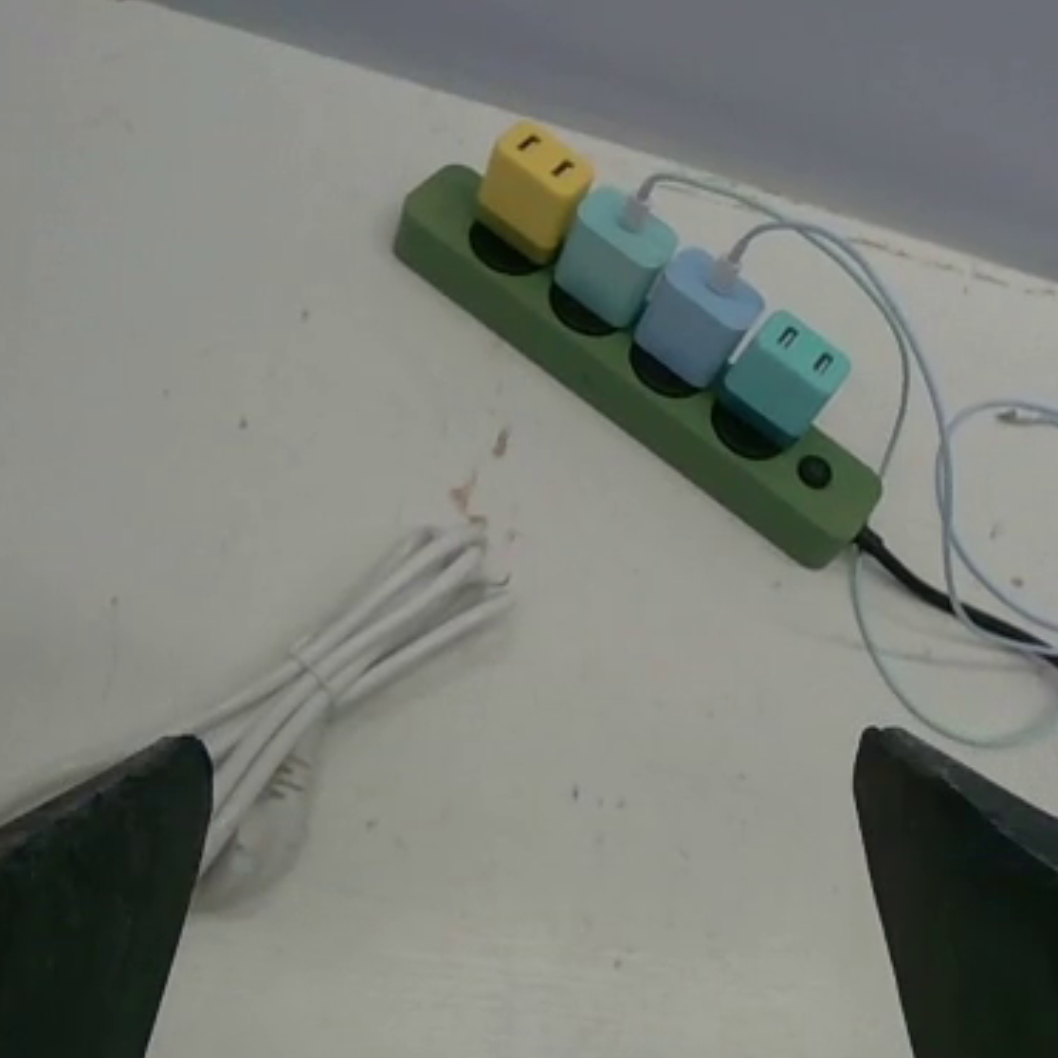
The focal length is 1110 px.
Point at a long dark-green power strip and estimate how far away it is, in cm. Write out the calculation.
Pixel: (809, 499)
Opposite edges: (410, 194), (854, 530)
Span in the image = √((854 − 410)² + (530 − 194)²) = 557 px
Physical span ≈ 24.4 cm
Distance from the camera = focal length × physical span ÷ span in the image = 1110 × 24.4 ÷ 557 = 48.6 cm
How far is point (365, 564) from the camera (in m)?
0.435
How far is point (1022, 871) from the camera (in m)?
0.096
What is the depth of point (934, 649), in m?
0.497
